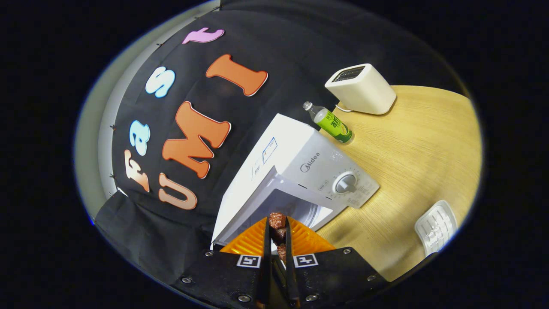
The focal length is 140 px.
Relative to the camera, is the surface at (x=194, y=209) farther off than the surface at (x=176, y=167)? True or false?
true
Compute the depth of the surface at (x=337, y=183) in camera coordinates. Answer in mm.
216mm
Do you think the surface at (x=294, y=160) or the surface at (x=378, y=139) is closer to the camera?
the surface at (x=294, y=160)
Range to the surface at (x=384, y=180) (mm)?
255mm
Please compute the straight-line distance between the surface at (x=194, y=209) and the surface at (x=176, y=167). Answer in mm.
371mm
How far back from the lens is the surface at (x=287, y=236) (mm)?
97mm
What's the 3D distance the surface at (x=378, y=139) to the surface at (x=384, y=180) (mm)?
154mm
